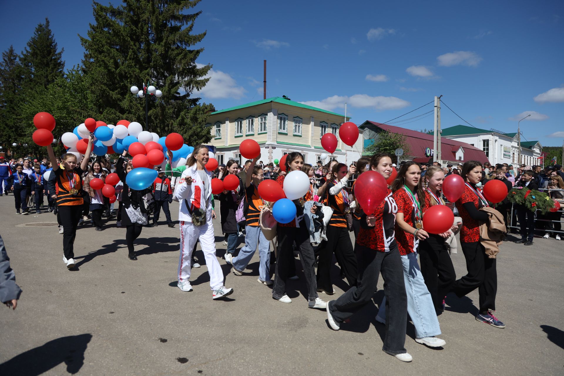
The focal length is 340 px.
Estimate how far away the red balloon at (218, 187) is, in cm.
578.5
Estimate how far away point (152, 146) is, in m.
6.156
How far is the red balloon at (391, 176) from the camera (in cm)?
507.0
